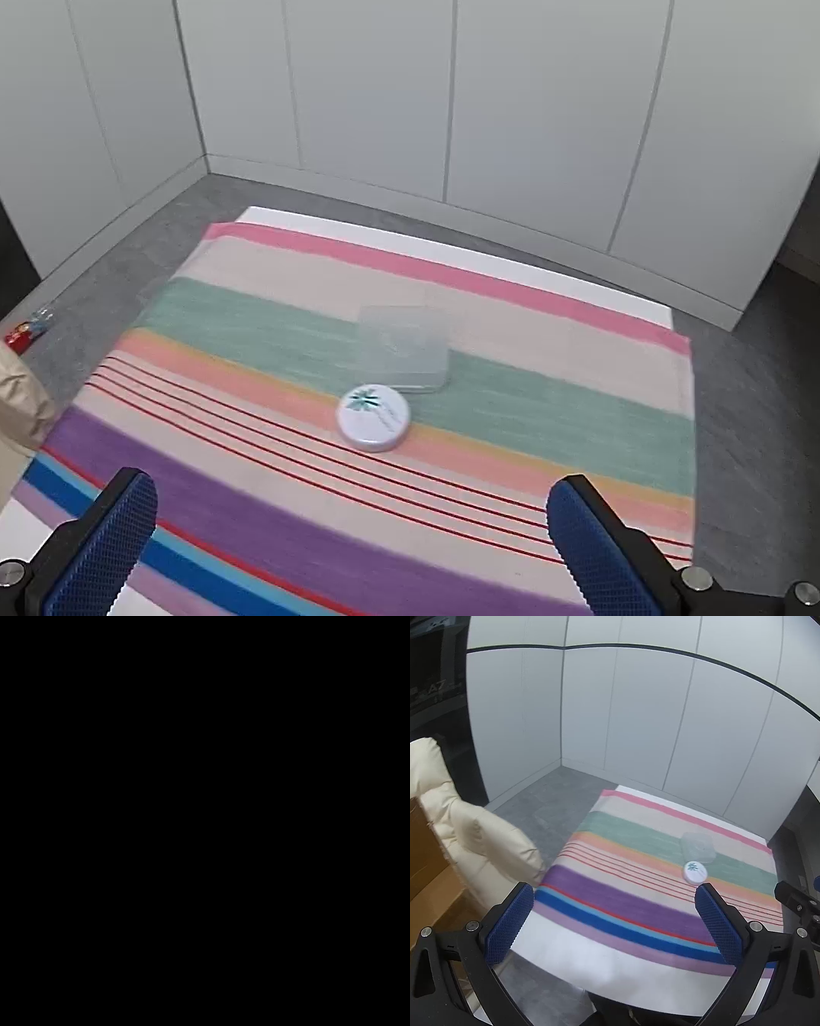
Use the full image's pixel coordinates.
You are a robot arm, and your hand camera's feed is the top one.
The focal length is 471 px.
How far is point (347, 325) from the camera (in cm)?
45.3
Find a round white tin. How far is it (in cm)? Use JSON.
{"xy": [374, 418], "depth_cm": 36.4}
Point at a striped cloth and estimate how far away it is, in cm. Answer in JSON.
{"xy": [271, 531], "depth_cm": 32.2}
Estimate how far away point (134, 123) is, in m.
1.236
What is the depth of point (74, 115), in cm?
103.8
